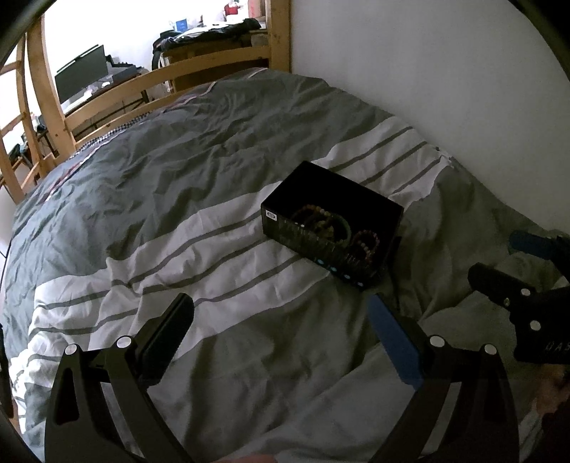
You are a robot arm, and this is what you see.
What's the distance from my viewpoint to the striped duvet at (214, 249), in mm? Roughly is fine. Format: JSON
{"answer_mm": 302}

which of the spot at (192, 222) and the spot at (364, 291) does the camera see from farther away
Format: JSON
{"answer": "spot at (192, 222)"}

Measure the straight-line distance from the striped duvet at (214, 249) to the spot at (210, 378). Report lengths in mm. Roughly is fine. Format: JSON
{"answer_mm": 176}

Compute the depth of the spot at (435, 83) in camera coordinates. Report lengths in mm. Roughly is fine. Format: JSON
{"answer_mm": 356}

